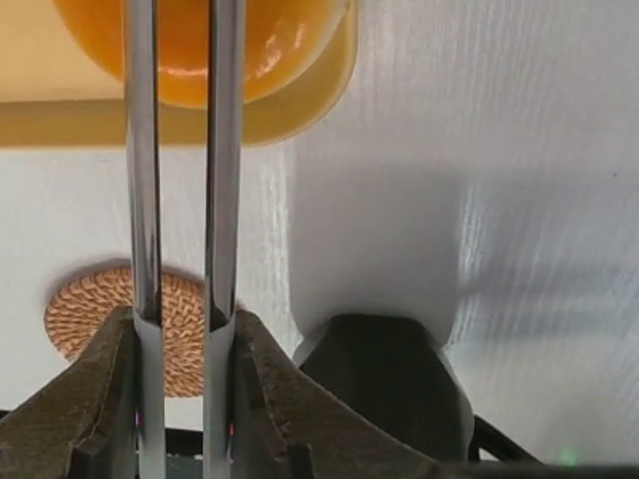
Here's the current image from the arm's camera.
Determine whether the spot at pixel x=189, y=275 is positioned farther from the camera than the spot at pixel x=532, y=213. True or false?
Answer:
true
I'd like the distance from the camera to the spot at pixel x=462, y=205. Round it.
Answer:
24 cm
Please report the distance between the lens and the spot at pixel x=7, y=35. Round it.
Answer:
19 cm
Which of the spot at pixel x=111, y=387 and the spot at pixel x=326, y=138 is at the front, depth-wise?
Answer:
the spot at pixel x=111, y=387
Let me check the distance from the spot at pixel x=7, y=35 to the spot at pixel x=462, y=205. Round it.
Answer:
15 cm
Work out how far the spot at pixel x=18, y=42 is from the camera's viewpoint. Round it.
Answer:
19 cm
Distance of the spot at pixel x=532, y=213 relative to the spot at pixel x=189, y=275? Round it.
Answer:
13 cm
